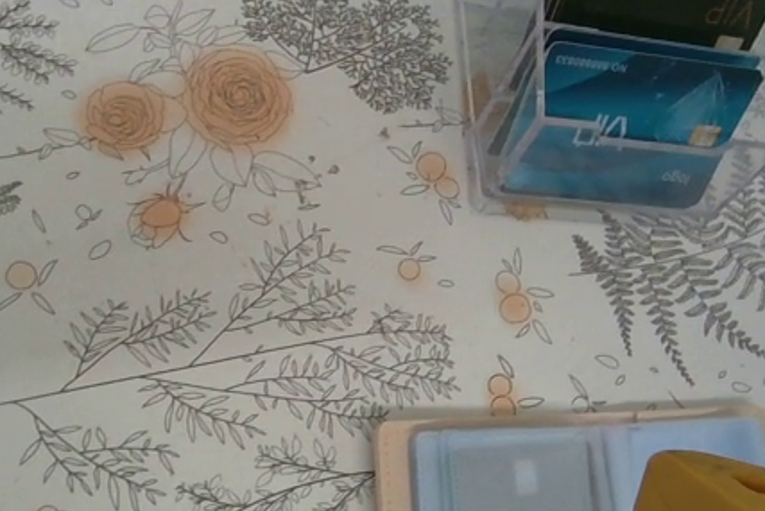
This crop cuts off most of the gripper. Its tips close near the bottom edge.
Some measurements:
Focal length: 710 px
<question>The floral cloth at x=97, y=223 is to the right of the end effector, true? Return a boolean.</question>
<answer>False</answer>
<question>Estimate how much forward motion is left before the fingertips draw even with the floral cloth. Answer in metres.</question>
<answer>0.143 m.</answer>
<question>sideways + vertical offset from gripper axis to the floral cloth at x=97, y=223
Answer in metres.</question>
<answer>0.064 m to the left, then 0.028 m down.</answer>
